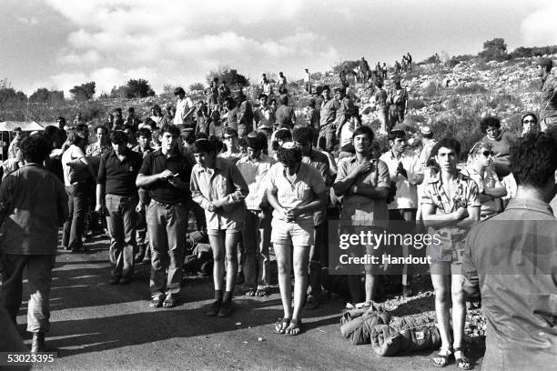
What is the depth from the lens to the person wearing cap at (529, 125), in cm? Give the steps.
Opposite edges: (528, 112), (528, 132)
Real span across the view ≈ 28.1 cm
Span in the image = 132 - 112 = 20 px
Focal length ≈ 530 px
Distance = focal length × real span / span in the image = 530 × 28.1 / 20 = 744.6 cm
